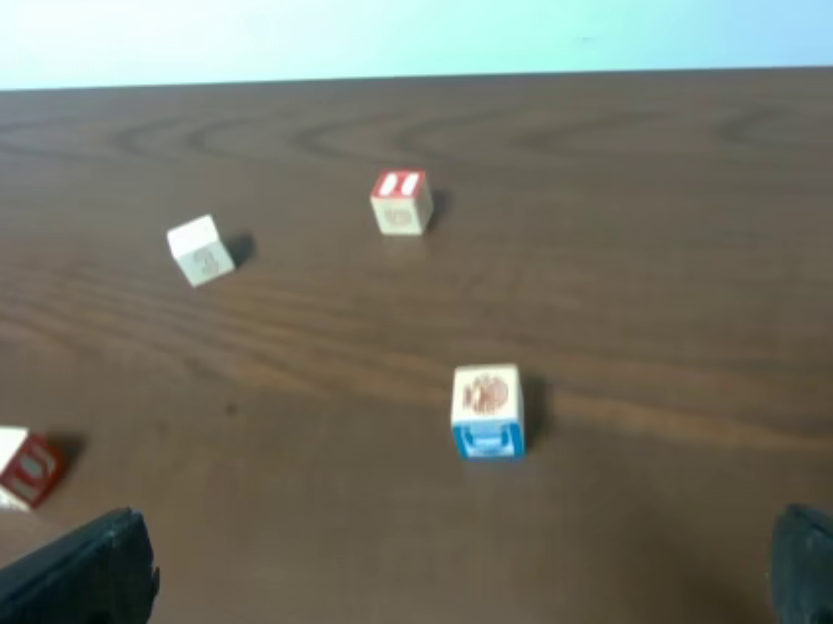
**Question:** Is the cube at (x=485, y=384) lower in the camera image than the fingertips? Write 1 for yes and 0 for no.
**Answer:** 0

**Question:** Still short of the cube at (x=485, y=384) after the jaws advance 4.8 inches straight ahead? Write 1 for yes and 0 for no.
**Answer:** 1

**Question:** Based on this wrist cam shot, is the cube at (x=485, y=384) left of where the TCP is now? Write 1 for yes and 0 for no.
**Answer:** 0

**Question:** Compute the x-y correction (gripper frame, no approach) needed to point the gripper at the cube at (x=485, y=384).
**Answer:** right 0.6 inches and down 2.9 inches

